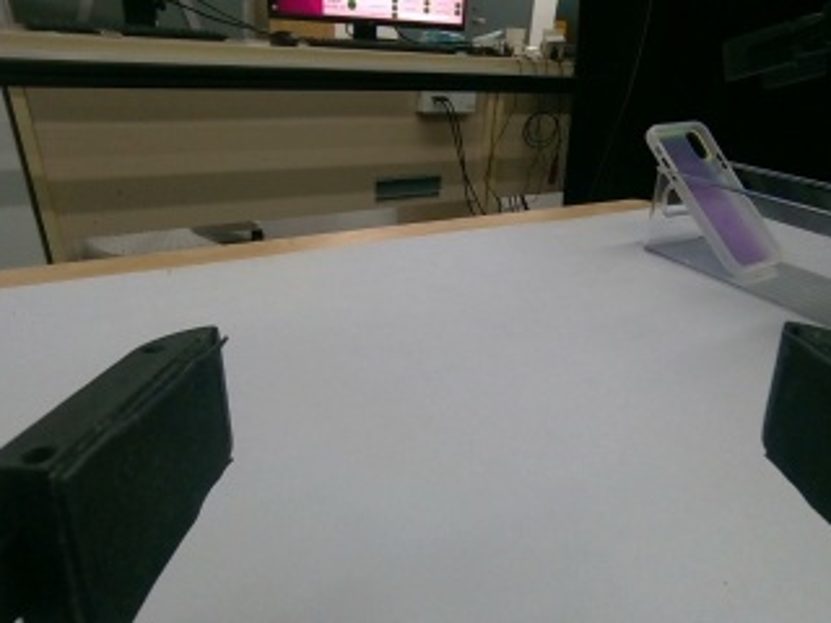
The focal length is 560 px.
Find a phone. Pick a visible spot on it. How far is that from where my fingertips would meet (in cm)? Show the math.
Where the fingertips would meet: at (488, 343), depth ≈ 11.2 cm
Phone: at (694, 162), depth ≈ 47.6 cm
Ahead = object depth − fingertip depth = 47.6 − 11.2 = 36.4 cm
Right of the fingertips ≈ 21.0 cm
Down from the fingertips ≈ -13.2 cm
Distance = √(ahead² + right² + down²) = √(36.4² + 21.0² + (-13.2)²) = 44.0 cm
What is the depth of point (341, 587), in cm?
17.6
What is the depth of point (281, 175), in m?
1.462
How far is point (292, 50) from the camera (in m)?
1.349
